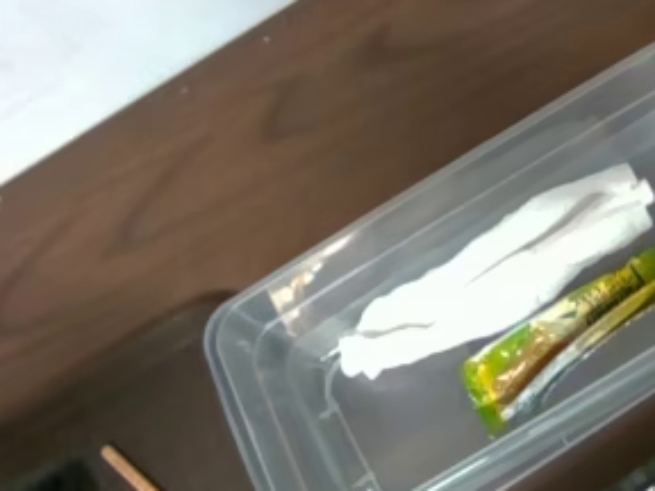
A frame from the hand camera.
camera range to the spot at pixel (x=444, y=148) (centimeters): 48
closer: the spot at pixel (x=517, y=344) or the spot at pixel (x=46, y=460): spot at pixel (x=517, y=344)
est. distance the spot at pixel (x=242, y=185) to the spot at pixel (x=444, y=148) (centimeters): 14
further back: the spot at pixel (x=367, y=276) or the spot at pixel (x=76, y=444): spot at pixel (x=76, y=444)
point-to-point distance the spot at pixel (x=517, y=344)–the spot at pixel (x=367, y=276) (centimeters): 9
